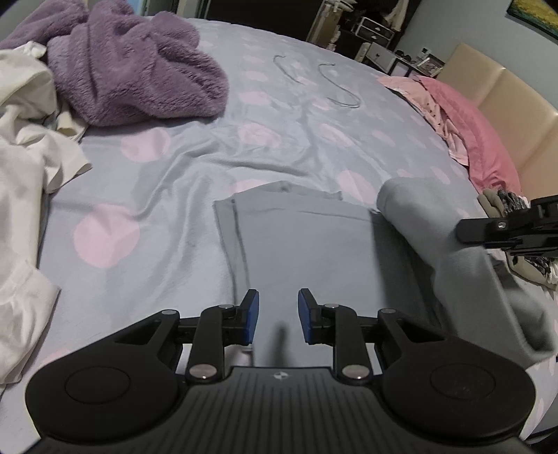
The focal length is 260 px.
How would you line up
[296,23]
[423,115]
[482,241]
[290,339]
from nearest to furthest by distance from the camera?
[482,241] < [290,339] < [423,115] < [296,23]

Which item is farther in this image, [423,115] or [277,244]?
[423,115]

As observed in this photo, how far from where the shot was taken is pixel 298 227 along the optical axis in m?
0.278

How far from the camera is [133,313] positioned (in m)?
0.185

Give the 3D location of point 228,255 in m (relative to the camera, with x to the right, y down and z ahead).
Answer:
(-0.050, 0.020, 0.247)

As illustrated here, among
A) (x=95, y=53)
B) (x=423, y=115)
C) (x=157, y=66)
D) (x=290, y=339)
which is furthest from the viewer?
(x=423, y=115)

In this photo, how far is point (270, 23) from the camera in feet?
5.357

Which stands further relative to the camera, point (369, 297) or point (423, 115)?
point (423, 115)

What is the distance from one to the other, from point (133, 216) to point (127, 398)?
0.753 feet

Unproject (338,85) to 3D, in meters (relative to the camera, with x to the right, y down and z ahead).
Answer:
(0.185, -0.478, 0.729)

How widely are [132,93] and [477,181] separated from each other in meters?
0.953

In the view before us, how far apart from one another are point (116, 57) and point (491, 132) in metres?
1.194

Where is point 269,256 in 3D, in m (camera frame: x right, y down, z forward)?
(-0.011, 0.021, 0.251)

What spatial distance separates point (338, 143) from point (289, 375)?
468mm

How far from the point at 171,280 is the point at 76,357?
0.166 m

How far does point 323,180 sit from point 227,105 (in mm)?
226

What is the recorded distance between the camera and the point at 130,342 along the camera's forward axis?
0.074 m

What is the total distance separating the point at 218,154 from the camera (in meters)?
0.325

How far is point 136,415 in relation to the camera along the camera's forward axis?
40mm

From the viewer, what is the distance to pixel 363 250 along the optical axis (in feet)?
0.919

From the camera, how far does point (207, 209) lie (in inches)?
10.64

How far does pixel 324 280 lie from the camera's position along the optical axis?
24.6 cm

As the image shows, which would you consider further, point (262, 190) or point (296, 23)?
point (296, 23)
